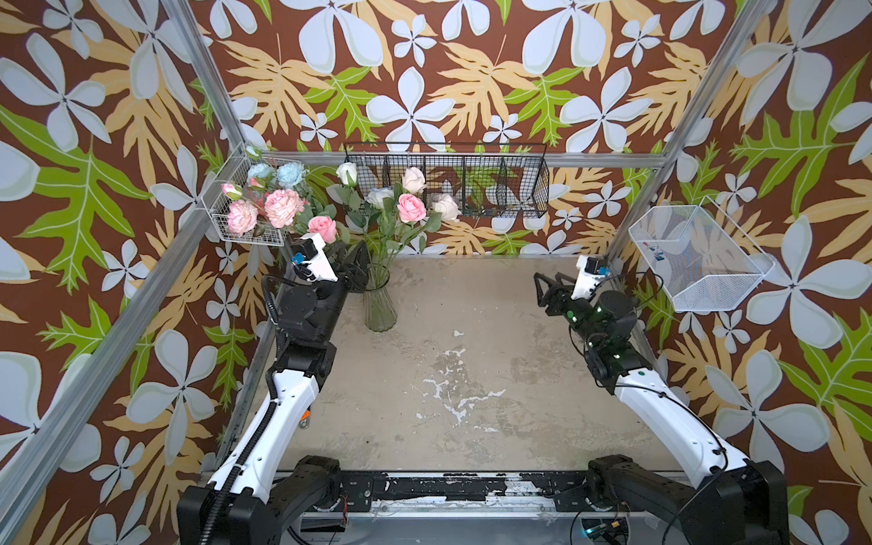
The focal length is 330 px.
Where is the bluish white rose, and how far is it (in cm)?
(375, 196), 81.7 cm
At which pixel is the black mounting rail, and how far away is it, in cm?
(349, 491), 75.4 cm
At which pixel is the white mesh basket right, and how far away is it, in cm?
(701, 263), 83.4 cm
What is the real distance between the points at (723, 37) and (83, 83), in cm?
123.9
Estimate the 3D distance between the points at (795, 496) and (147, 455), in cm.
120.6
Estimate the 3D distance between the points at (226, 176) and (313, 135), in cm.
24.9
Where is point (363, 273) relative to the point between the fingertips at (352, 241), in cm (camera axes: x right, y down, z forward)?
2.7, 6.6, -2.7
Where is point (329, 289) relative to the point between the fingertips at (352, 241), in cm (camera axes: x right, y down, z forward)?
-2.6, 9.6, -7.0
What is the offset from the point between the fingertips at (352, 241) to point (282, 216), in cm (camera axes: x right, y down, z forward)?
-12.2, -4.1, -4.6
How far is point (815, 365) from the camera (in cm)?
57.5
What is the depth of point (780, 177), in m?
0.645
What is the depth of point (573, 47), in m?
0.755
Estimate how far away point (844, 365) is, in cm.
53.8
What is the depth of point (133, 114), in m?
0.603
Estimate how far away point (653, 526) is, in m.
0.713
